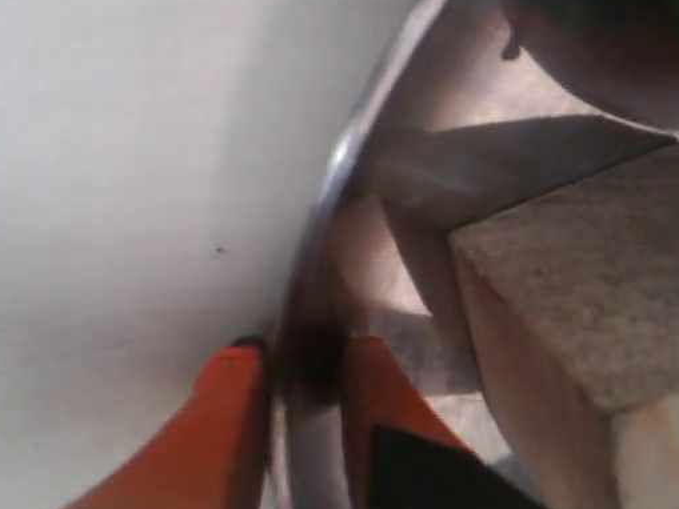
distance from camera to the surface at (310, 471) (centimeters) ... 12.0
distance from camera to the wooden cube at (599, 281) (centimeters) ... 9.2
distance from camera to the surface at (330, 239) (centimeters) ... 10.6
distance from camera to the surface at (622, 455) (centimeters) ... 7.7
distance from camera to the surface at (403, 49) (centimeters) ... 9.8
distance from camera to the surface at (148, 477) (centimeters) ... 7.3
